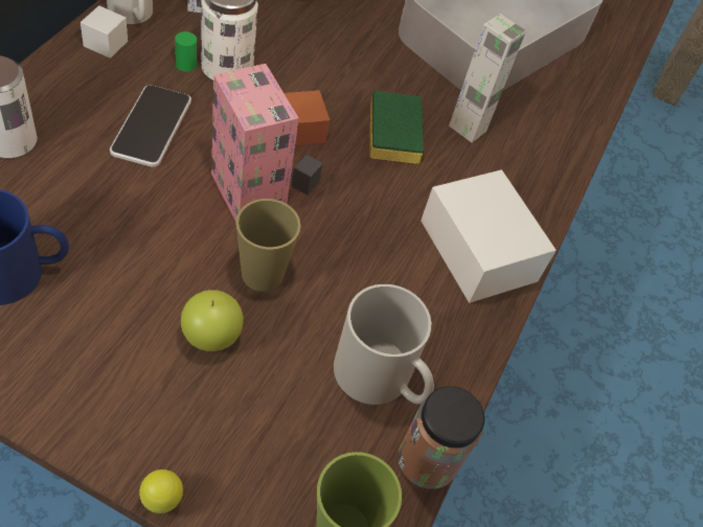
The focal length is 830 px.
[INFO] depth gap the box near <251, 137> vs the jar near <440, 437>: 13.5 cm.
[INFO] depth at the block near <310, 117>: 115.0 cm.
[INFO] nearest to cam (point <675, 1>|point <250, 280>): Point <250, 280>.
